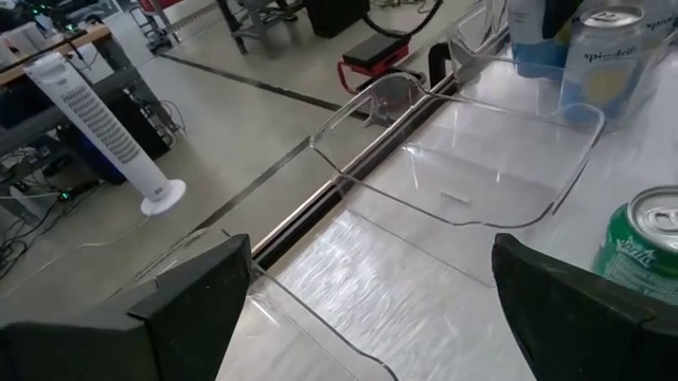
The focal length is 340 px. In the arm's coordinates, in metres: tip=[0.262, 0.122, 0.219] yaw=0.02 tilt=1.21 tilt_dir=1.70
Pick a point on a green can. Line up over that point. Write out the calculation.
Green can: at (646, 249)
Spot straight below the gripper: below the picture
Offset right in the picture: about 0.141 m
Offset up in the picture: about 0.058 m
Picture right, in the arm's axes = (cos(yaw), sin(yaw)) = (cos(0.02), sin(0.02)) = (1.000, 0.020)
Picture up, in the arm's axes = (-sin(yaw), cos(yaw)) = (-0.020, 1.000)
Move = offset right * picture right + offset up * picture up = 0.141 * (1.000, 0.020) + 0.058 * (-0.020, 1.000) = (0.140, 0.061) m
New position = tip + move = (0.262, 0.122) + (0.140, 0.061) = (0.402, 0.183) m
Distance to move = sqrt(0.140^2 + 0.061^2) = 0.153 m
Lined up already (within 0.02 m)? 0.153 >= 0.02, so no
